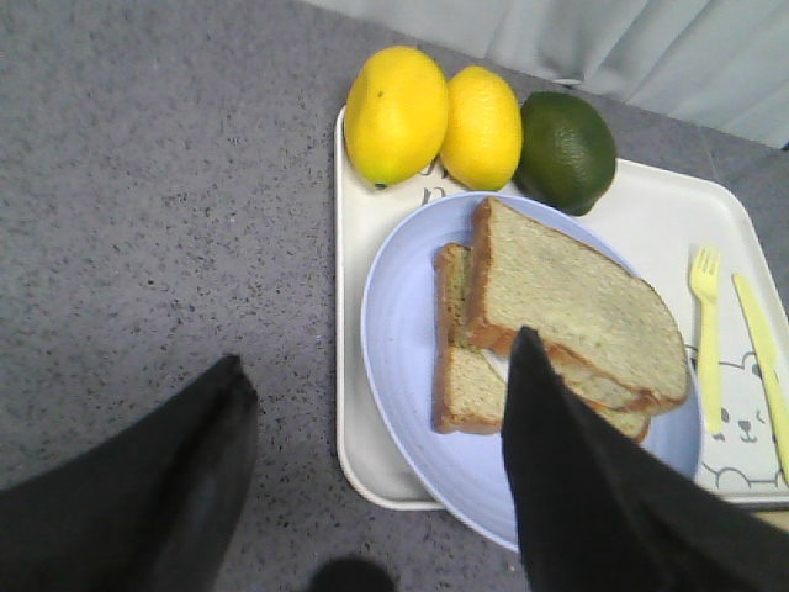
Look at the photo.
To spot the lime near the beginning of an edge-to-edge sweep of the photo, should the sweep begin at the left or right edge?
right

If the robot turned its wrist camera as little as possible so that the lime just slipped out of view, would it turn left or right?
left

